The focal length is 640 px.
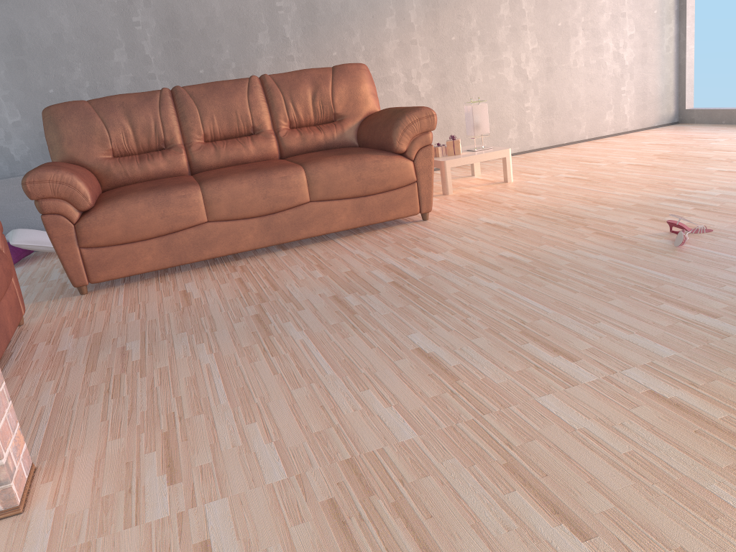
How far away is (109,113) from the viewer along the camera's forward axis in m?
3.75

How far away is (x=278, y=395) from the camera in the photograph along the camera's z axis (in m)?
1.87

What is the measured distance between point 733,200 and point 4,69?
461 centimetres

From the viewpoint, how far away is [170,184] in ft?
11.2

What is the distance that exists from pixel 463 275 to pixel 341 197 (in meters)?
1.10

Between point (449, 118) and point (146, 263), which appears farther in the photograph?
point (449, 118)

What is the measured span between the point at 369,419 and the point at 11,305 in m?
1.81

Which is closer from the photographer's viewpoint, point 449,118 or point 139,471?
point 139,471

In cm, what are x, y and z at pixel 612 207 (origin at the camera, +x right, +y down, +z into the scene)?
(133, -37, 347)

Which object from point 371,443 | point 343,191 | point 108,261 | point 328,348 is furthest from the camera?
point 343,191

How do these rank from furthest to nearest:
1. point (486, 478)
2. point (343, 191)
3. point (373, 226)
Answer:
1. point (373, 226)
2. point (343, 191)
3. point (486, 478)

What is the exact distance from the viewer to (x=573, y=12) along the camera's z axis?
5.68 m

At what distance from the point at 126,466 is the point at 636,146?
4.96 metres

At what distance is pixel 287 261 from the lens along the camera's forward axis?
3.33 meters

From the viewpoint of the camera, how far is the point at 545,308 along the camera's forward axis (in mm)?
2227

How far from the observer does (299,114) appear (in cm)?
406

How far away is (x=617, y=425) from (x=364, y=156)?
2.40 metres

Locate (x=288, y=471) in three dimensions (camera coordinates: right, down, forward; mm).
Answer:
(-186, 458, 1494)

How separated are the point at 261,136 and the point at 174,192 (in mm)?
891

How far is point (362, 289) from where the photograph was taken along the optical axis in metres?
2.71

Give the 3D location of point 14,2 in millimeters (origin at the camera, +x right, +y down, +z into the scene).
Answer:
(-2385, -1842, 4294)

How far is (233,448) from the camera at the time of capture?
1.63 m

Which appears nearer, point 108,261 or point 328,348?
point 328,348
